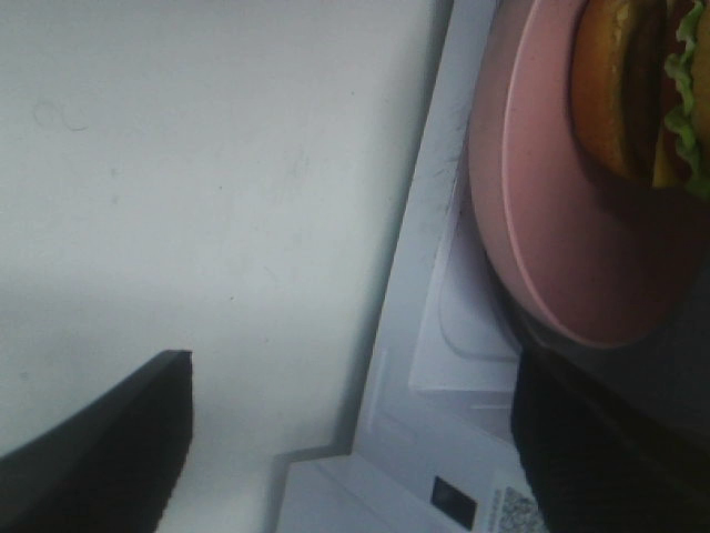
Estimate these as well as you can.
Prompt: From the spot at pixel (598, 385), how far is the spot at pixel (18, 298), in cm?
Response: 18.0 cm

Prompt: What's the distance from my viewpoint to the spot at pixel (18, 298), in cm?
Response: 18.8 cm

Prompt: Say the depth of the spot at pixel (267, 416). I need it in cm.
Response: 25.4 cm

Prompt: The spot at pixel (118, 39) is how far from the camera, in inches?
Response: 7.8 in

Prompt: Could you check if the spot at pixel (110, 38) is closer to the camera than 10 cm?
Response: no

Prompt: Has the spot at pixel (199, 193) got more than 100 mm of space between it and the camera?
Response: yes

